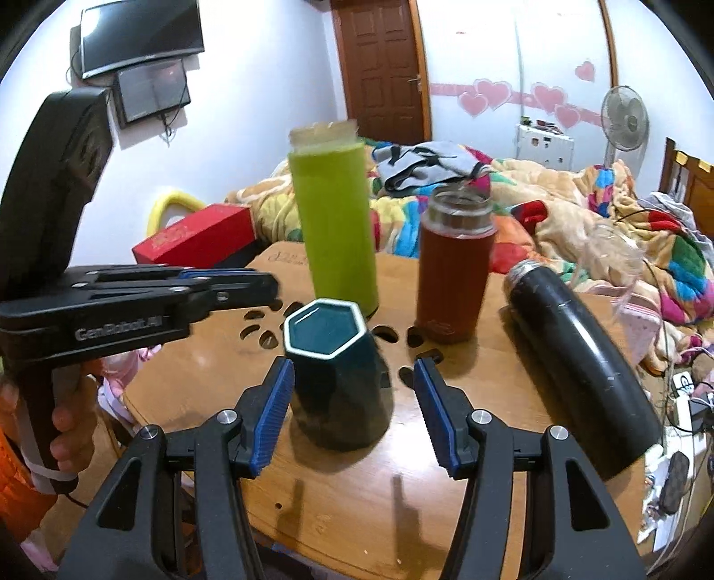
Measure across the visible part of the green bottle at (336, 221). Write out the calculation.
True size ≈ 5.9 cm
Edges: (300, 226), (370, 217)
Apparent size = √((370 - 300)² + (226 - 217)²) = 71 px
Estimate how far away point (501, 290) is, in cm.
28.7
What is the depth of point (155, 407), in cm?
20.9
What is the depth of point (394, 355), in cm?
23.8
